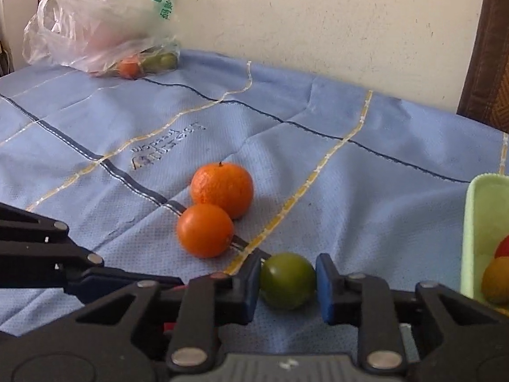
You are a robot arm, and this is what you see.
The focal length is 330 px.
How wide is the small orange near 203,228 from the gripper's point of view?
0.031m
Which of the two, the blue cloth near 102,156 or the plastic bag near 105,9, is further from the camera?
The plastic bag
